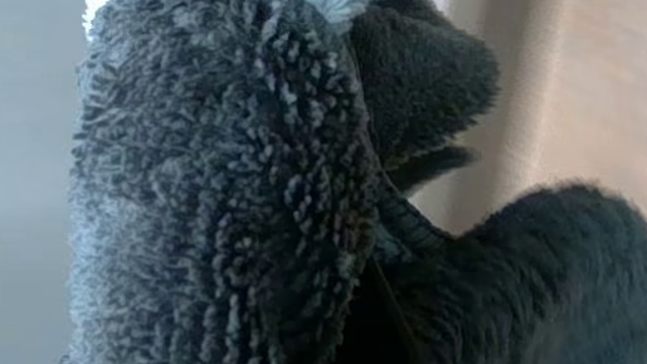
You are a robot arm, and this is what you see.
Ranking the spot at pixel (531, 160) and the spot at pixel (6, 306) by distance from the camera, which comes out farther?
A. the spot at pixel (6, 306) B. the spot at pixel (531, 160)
B
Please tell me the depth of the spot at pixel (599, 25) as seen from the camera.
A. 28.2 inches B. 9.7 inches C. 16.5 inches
C
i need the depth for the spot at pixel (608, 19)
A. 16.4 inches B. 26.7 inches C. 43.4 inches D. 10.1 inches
A
